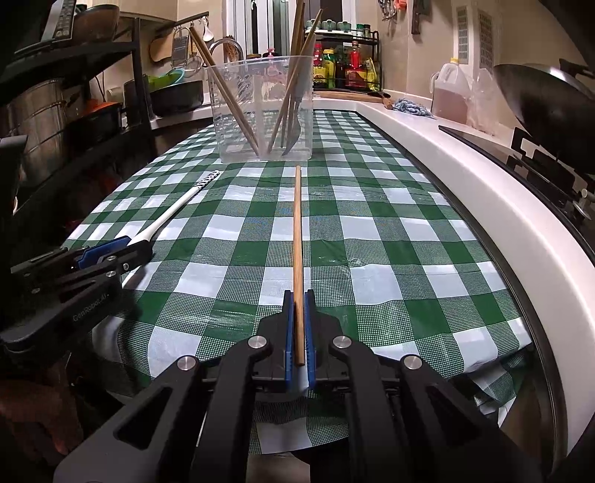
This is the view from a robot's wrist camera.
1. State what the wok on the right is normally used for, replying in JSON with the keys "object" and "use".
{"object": "wok", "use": "frying and stir-frying food"}
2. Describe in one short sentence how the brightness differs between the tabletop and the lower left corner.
The tabletop is brightly lit, while the lower left corner is in dark shadow.
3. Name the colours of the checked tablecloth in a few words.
Green and white
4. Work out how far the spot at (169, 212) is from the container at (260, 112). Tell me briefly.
Close to 18.3 centimetres.
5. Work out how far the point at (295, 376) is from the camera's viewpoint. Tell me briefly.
Depth: 9.6 centimetres.
